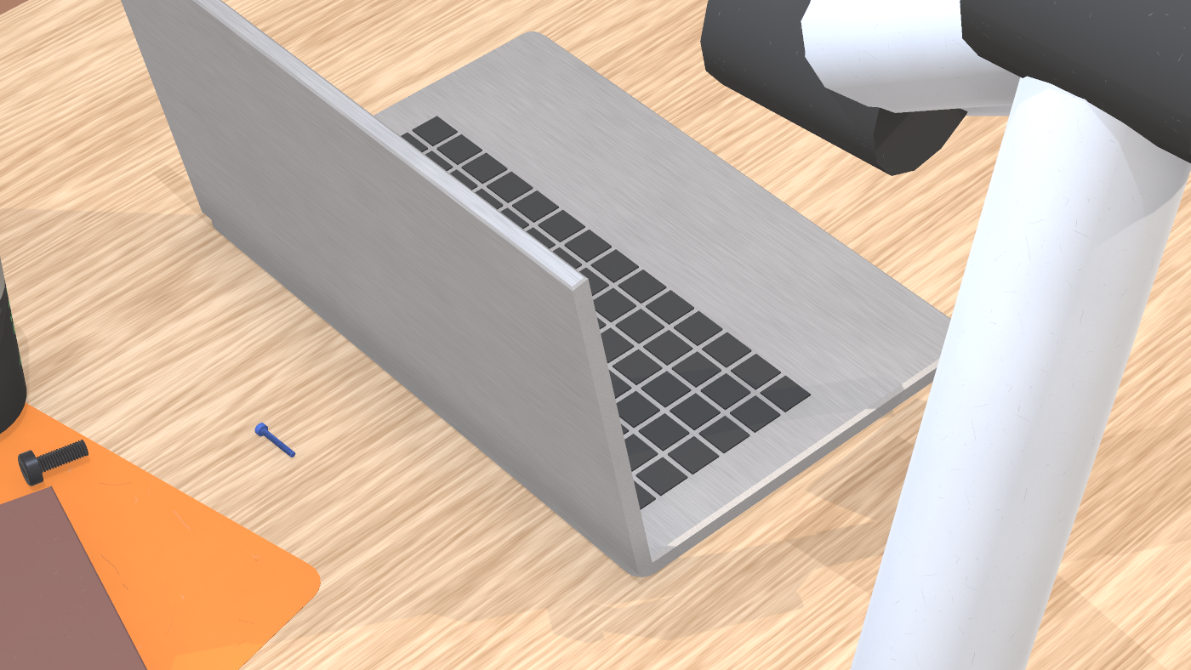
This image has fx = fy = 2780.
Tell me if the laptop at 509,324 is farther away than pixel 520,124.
no
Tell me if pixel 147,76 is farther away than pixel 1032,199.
yes
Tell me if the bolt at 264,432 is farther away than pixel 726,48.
yes
